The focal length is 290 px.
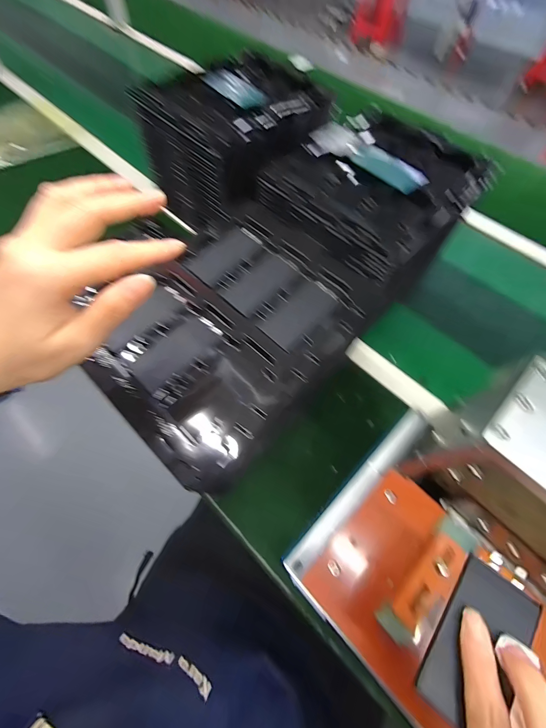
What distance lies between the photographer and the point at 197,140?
408mm

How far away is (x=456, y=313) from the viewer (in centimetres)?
55.8

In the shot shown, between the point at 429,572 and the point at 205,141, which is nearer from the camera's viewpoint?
the point at 429,572

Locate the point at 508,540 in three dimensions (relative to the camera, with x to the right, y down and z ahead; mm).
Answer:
(196, 147, 240)

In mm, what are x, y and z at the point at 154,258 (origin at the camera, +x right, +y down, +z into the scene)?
(-77, -68, 187)

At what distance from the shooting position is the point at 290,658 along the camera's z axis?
1.307 feet

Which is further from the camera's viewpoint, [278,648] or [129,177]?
[129,177]

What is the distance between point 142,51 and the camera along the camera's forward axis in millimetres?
1016

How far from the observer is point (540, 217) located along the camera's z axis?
0.668 metres

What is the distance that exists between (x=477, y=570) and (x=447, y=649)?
0.164 ft

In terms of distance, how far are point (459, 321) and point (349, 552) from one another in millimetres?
469

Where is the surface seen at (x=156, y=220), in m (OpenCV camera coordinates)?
(-0.243, -0.299, 0.603)

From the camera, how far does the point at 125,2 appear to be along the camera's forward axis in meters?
0.932

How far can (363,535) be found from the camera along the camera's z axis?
0.306 metres

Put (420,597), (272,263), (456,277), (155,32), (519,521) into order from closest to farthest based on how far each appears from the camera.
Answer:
(519,521)
(420,597)
(272,263)
(456,277)
(155,32)

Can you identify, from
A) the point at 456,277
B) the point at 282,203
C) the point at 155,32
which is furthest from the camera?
the point at 155,32

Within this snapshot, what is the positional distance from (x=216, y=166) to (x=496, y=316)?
52.7 centimetres

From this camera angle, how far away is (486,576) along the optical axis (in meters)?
0.190

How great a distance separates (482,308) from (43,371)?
639mm

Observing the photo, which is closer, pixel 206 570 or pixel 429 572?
pixel 429 572

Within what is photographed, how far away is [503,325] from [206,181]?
549mm

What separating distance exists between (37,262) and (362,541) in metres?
0.359

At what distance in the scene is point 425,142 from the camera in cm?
43.0
